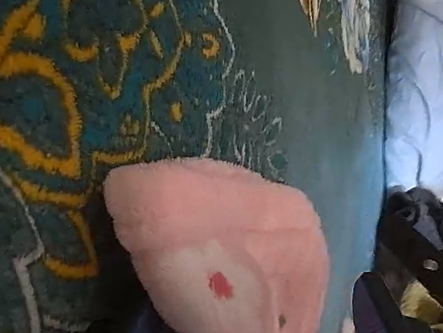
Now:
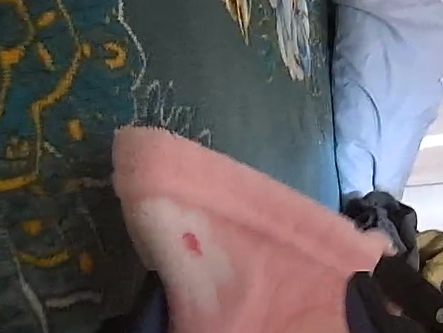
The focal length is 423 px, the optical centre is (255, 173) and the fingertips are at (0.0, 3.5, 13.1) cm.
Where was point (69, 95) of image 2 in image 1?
[172, 80]
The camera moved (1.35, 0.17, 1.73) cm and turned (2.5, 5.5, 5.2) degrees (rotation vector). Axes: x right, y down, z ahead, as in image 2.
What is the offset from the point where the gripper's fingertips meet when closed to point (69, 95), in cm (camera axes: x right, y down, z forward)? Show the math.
In image 1: (172, 80)
Lens distortion: too large to triangulate
Estimated depth ≈ 11.9 cm
Right of the camera ≈ -5.7 cm
Down from the camera ≈ -2.4 cm
Offset = (right, down, depth) − fingertips = (-5.7, -2.4, 11.9) − (0.0, 3.5, 13.1) = (-5.7, -5.9, -1.2) cm
Would closing now pinch that exact spot? no
